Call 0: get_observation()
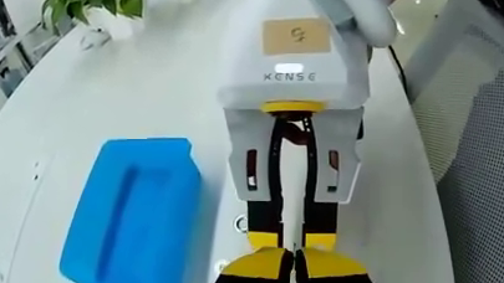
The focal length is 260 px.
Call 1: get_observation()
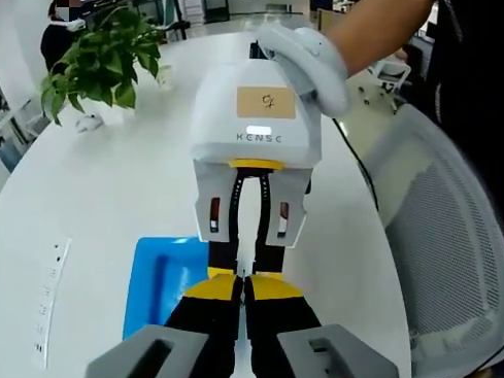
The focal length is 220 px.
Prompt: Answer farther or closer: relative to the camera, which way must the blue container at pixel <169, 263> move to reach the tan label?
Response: Closer.

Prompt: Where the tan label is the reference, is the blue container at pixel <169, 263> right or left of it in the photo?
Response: Left.

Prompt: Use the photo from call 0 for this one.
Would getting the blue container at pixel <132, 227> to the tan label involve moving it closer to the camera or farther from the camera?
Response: Closer.

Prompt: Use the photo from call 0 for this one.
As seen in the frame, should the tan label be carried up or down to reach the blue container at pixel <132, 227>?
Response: Down.

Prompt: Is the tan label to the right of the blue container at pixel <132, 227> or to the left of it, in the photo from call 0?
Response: Right.

